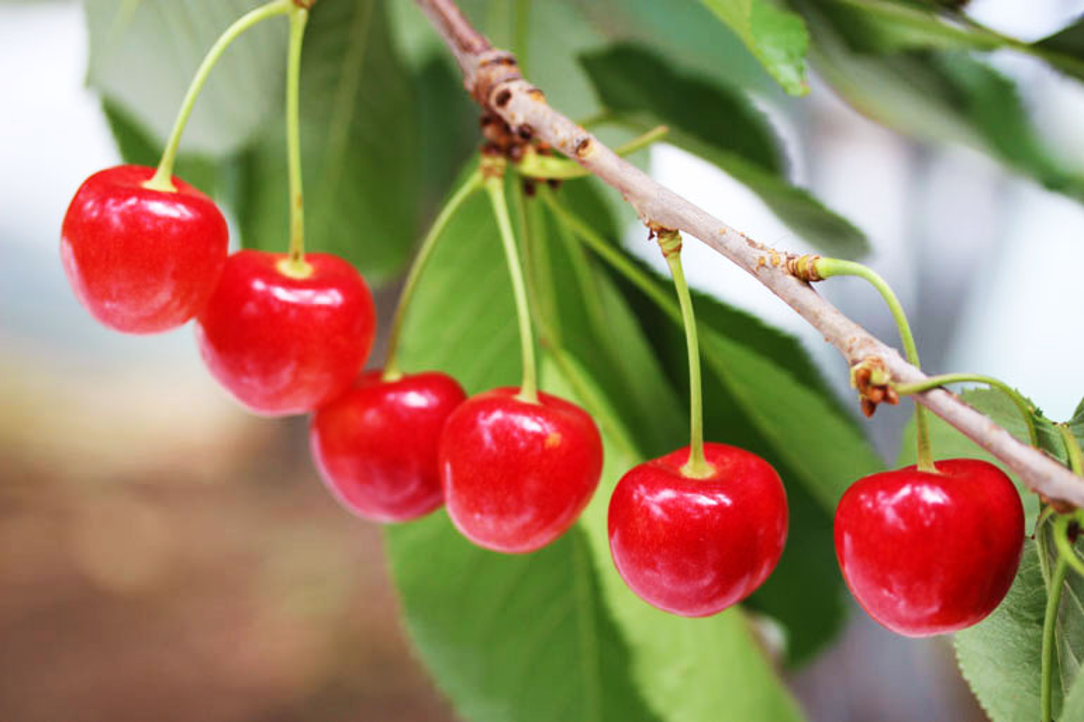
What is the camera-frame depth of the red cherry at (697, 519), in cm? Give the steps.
Edge pixels: (607, 529), (787, 529)
True span parallel to the image plane ≈ 2.0 cm
Apparent span = 787 − 607 = 180 px
Focal length ≈ 2220 px
Distance from the camera = focal length × true span / apparent span = 2220 × 2.0 / 180 = 24.7 cm
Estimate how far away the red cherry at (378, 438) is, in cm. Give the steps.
Edge pixels: (453, 378), (345, 506)
True span parallel to the image plane ≈ 2.2 cm
Apparent span = √((453 − 345)² + (506 − 378)²) = 167 px
Distance from the camera = focal length × true span / apparent span = 2220 × 2.2 / 167 = 29.2 cm
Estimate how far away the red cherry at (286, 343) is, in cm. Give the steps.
Edge pixels: (197, 332), (375, 332)
True span parallel to the image plane ≈ 2.2 cm
Apparent span = 375 − 197 = 178 px
Distance from the camera = focal length × true span / apparent span = 2220 × 2.2 / 178 = 27.4 cm
